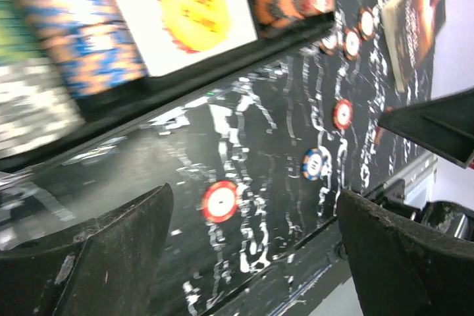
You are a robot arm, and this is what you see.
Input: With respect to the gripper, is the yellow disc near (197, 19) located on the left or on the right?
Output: left
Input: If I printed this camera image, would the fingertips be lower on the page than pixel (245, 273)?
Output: no
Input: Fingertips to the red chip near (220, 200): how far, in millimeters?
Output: 120 millimeters
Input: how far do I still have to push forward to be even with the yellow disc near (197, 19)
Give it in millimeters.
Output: 101 millimeters
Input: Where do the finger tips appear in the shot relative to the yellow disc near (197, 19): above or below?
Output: below
